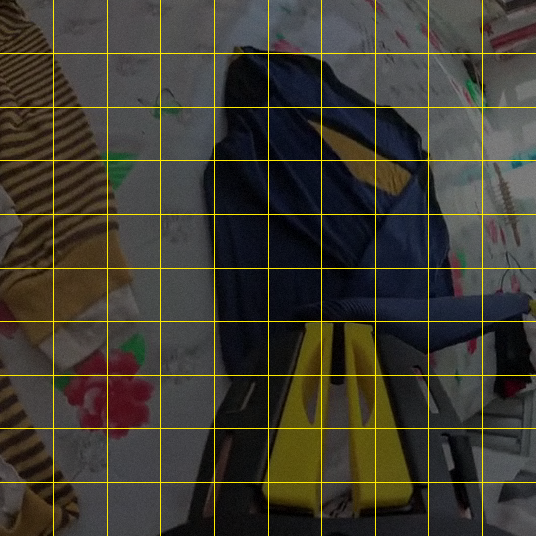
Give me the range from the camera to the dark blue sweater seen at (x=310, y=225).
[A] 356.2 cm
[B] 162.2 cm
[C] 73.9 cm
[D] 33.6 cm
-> D
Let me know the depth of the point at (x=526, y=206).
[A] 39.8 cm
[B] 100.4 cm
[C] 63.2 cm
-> B
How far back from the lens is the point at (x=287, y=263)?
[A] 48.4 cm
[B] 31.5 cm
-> B
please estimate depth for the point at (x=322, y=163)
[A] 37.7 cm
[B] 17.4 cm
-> A
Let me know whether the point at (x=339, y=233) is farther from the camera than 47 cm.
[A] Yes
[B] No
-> B
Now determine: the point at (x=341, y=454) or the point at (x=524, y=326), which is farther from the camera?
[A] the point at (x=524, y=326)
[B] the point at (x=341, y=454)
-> A
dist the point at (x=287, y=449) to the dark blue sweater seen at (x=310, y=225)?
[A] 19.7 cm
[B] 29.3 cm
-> B
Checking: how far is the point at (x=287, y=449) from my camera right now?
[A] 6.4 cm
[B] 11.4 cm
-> A
